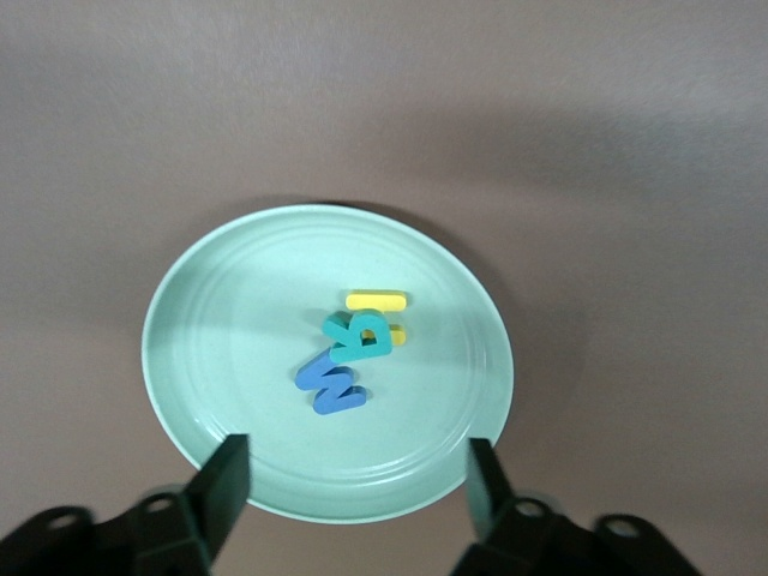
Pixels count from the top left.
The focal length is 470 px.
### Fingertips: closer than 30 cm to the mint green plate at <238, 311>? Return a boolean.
True

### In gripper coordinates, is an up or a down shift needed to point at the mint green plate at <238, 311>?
Up

